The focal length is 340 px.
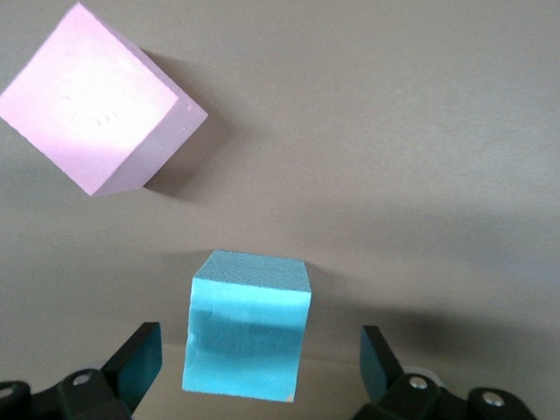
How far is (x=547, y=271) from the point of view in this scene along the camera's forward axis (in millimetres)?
225

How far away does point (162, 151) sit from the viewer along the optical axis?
0.189 m

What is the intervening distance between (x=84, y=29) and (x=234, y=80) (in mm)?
82

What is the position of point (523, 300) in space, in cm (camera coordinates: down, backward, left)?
(5.9, -22.7, -16.3)

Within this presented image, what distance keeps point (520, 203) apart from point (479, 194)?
0.028 meters

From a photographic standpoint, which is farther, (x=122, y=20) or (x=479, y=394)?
(x=122, y=20)

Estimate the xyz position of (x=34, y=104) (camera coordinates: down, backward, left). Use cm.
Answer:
(-4.9, -15.1, 11.1)

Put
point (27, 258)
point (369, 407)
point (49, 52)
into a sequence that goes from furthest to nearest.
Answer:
point (27, 258), point (49, 52), point (369, 407)

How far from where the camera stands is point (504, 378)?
0.771 feet

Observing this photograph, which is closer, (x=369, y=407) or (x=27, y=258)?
(x=369, y=407)

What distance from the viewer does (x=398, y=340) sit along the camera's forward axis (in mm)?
232

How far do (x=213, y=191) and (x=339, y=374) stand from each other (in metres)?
0.153

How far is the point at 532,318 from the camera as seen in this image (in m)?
0.229

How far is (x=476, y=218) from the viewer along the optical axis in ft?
0.719

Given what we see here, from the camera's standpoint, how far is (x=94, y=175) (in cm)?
15.6

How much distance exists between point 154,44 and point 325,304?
196 mm

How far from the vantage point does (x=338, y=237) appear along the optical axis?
221 mm

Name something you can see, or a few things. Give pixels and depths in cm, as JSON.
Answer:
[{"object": "light blue block", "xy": [248, 338], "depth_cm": 17.1}]
